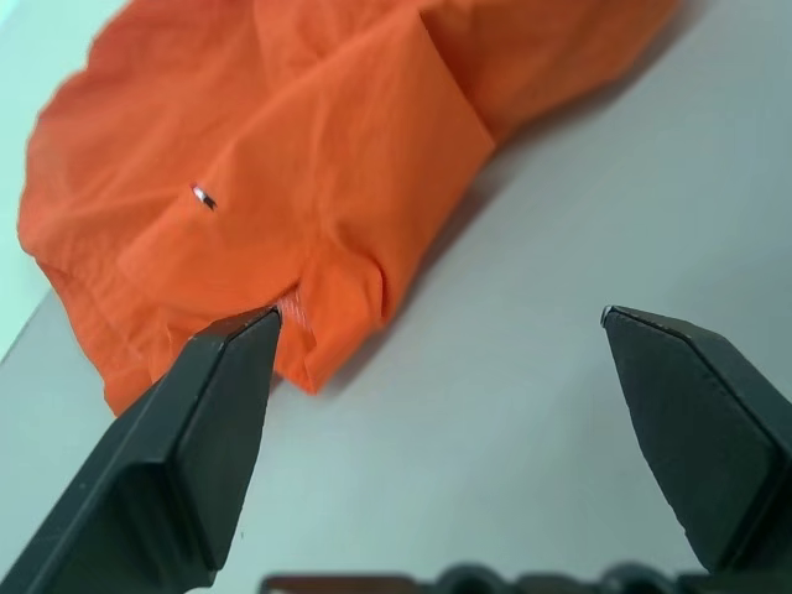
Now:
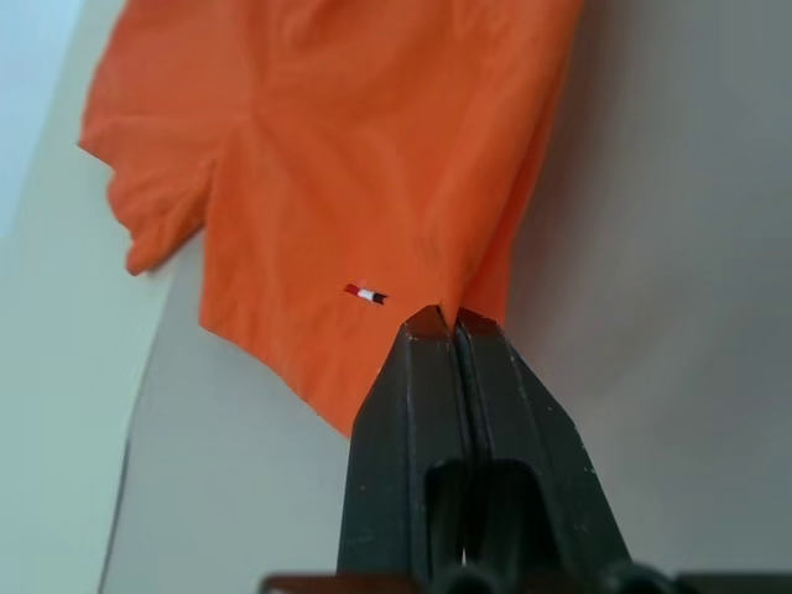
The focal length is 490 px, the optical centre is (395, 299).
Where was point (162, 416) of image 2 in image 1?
[17, 397]
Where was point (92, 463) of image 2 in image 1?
out of view
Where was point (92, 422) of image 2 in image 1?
out of view
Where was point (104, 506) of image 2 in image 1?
out of view
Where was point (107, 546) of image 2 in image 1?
out of view
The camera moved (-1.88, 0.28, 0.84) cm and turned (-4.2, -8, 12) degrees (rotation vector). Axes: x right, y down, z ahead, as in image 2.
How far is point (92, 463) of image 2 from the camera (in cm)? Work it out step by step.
Match in image 1: out of view, so can't triangulate
Depth by eye ≈ 35.3 cm
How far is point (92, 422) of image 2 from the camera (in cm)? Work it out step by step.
Match in image 1: out of view, so can't triangulate
Depth by eye ≈ 36.7 cm
